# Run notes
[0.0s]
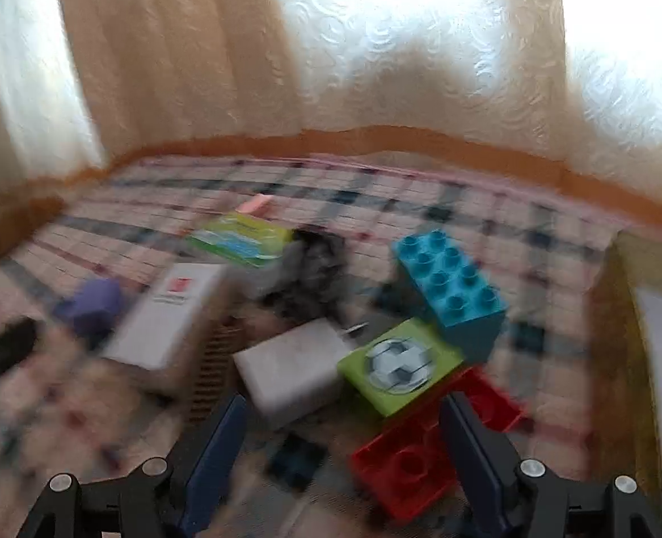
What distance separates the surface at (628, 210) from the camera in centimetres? 25 centimetres.
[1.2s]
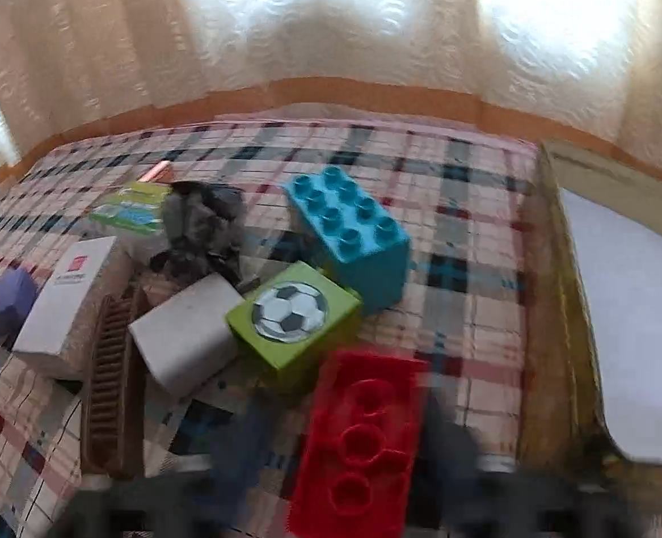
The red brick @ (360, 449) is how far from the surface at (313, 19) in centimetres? 36 centimetres.
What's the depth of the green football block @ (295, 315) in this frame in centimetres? 12 centimetres.
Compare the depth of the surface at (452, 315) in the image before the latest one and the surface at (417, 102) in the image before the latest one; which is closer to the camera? The surface at (452, 315) in the image before the latest one.
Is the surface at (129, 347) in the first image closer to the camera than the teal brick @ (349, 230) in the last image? No.
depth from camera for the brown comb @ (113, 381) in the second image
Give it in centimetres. 12 centimetres.
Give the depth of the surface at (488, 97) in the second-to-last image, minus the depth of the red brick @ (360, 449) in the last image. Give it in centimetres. 18 centimetres.
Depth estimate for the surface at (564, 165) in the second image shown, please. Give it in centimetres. 19 centimetres.
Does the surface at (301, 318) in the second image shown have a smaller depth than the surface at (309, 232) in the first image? Yes.
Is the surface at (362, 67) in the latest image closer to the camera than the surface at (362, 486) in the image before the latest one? No.
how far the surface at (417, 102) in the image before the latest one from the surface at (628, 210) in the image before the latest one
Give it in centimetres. 24 centimetres.
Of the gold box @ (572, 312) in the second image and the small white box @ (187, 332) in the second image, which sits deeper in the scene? The small white box.
